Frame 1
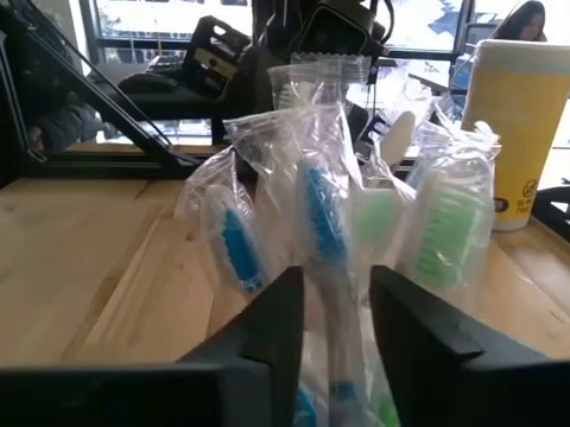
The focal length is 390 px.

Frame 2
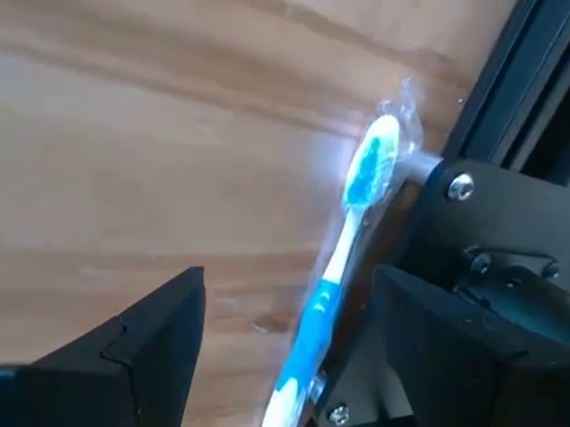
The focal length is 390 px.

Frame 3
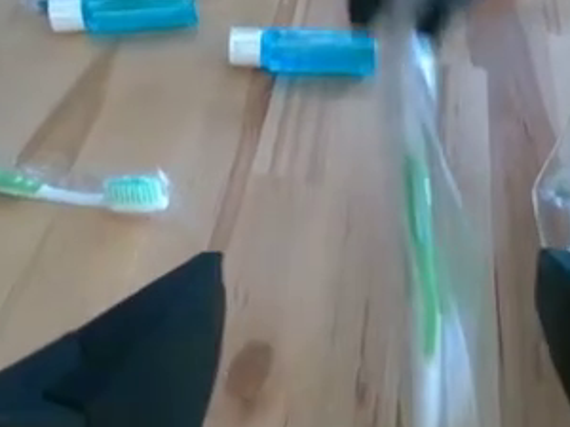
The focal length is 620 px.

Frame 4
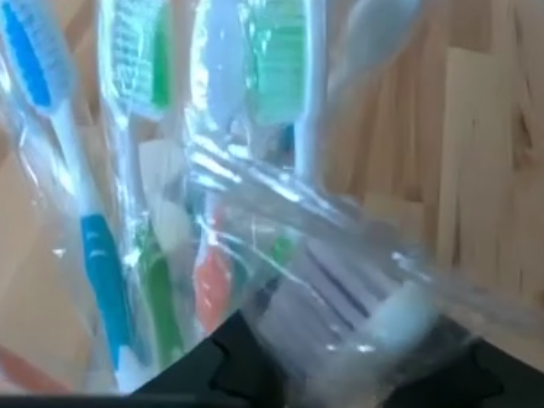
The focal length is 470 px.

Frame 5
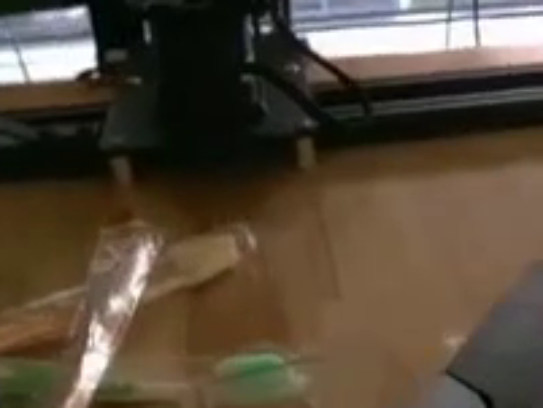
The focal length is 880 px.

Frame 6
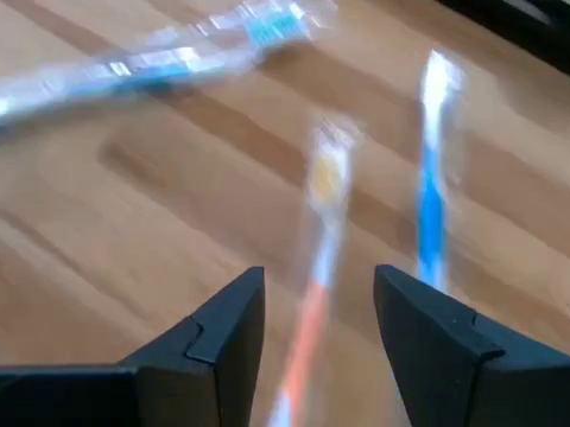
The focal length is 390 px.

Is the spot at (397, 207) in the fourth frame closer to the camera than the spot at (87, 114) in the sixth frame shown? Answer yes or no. no
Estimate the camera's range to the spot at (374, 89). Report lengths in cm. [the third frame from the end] around 33 centimeters
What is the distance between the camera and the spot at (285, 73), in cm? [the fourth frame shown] around 10 centimeters
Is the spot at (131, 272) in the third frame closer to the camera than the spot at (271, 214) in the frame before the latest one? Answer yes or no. yes
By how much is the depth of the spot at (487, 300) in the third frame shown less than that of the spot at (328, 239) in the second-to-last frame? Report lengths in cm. 17 centimeters
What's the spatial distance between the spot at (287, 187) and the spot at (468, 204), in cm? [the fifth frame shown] around 11 centimeters
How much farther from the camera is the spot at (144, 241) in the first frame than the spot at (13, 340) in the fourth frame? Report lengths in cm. 18 centimeters
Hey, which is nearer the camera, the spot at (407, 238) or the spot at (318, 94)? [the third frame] the spot at (407, 238)
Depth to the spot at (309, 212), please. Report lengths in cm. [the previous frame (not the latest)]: around 50 centimeters
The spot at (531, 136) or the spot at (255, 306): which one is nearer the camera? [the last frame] the spot at (255, 306)
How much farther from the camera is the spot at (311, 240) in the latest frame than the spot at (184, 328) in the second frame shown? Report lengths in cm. 9 centimeters
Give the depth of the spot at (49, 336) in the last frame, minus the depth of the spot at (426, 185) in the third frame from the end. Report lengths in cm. -12 centimeters
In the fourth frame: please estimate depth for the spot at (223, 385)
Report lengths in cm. around 6 centimeters
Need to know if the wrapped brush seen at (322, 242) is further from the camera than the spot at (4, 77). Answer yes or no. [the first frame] no
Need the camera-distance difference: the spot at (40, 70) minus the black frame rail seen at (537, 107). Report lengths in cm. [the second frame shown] around -6 centimeters
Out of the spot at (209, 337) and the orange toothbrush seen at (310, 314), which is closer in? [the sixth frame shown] the spot at (209, 337)
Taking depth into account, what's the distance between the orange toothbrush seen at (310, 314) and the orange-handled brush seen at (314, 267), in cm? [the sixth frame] around 2 centimeters
